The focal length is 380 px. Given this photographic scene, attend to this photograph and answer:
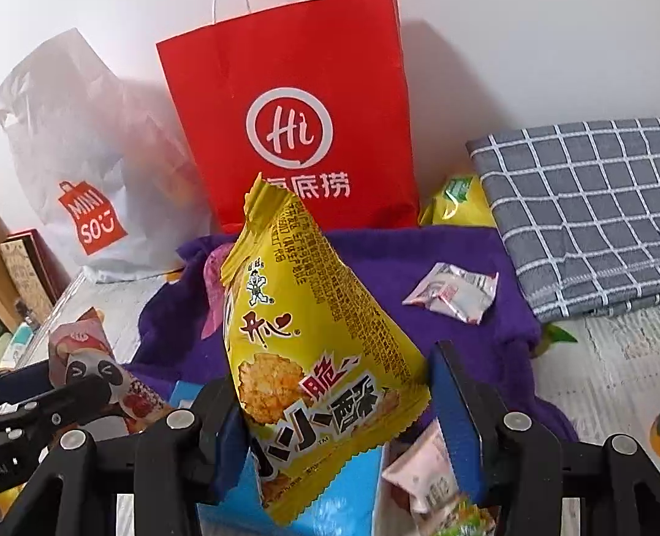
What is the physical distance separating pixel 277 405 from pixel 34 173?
46.3cm

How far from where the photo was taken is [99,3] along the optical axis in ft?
1.12

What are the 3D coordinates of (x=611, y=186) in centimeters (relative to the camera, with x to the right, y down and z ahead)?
(32.0, -9.0, 33.6)

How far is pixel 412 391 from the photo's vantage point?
102mm

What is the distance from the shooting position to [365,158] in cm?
34.7

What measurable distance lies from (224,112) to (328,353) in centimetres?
31.6

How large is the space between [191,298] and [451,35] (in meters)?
0.41

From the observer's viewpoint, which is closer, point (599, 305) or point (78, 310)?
point (599, 305)

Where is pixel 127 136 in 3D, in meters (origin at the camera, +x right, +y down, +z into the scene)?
(-0.223, -0.141, 0.352)

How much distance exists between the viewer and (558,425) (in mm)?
210

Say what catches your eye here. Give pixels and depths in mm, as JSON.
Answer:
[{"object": "yellow snack bag", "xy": [305, 361], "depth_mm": 83}, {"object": "pink bag", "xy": [97, 361], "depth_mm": 166}]

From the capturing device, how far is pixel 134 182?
1.201 ft

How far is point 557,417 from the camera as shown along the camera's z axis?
21.8 centimetres

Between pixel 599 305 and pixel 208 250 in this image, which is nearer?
pixel 599 305

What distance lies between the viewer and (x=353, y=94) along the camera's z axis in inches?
12.08

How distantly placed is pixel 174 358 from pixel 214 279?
3.43 inches

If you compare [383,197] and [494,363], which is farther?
[383,197]

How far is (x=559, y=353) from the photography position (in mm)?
270
